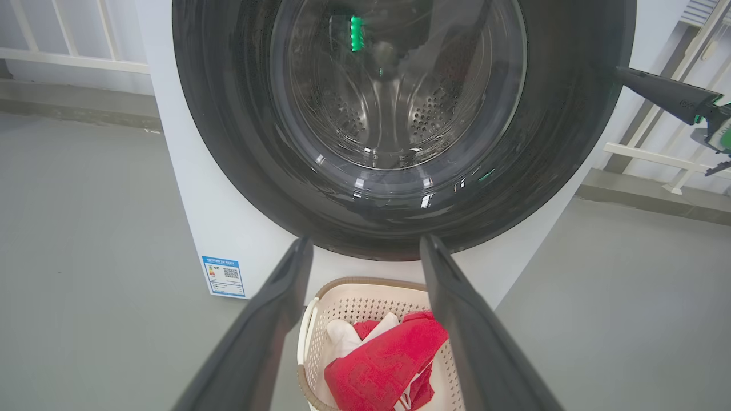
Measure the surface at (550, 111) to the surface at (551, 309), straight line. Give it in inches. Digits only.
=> 23.1
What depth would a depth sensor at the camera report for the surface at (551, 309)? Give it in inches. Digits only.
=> 26.9
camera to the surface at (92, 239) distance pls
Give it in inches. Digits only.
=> 26.1
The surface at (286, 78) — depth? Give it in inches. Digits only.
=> 14.0
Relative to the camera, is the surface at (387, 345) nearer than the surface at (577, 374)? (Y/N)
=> Y
